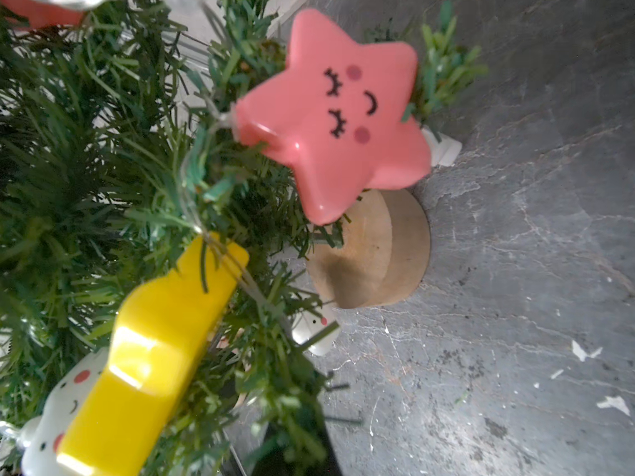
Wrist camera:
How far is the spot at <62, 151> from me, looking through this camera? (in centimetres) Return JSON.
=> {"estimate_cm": 12.2}
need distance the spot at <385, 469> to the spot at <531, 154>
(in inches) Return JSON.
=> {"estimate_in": 10.4}
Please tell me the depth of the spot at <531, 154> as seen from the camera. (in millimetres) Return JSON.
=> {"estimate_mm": 183}
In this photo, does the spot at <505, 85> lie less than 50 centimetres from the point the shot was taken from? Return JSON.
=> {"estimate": true}
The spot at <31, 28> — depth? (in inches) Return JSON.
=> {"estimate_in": 4.6}
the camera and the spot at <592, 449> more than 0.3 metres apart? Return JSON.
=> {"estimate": false}
